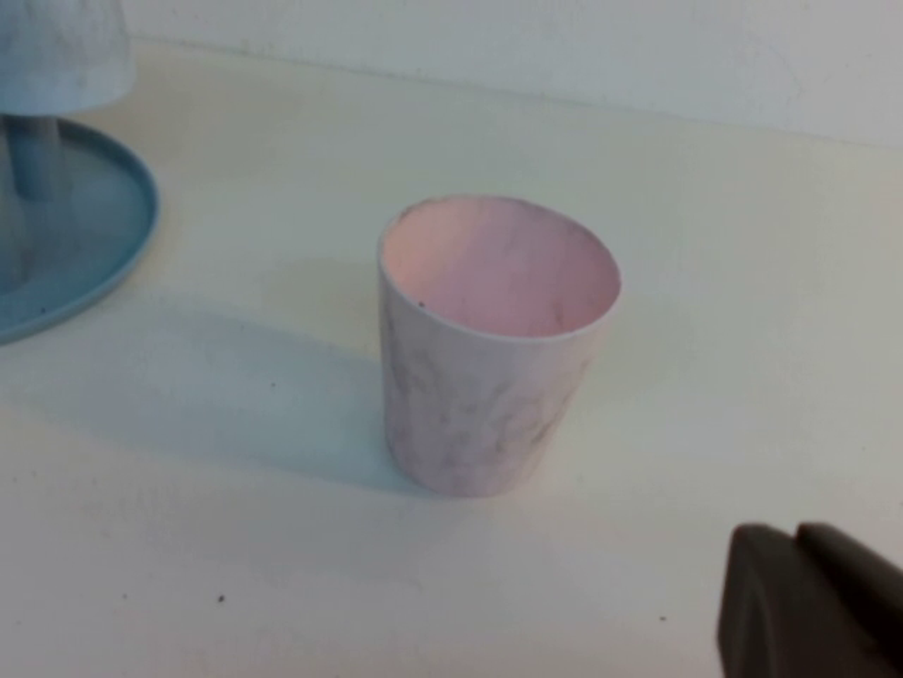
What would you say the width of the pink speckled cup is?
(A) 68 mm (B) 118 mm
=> A
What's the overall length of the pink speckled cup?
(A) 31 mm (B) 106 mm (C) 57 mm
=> B
